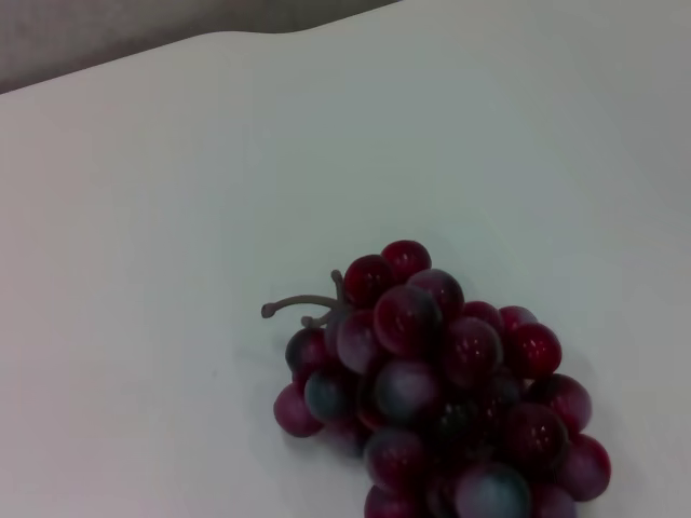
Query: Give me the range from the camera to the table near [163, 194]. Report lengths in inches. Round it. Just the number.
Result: 12
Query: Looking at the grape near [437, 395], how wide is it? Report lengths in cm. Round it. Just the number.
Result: 2
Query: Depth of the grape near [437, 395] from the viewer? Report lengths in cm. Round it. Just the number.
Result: 19
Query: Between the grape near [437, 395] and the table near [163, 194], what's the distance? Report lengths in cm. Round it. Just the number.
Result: 17
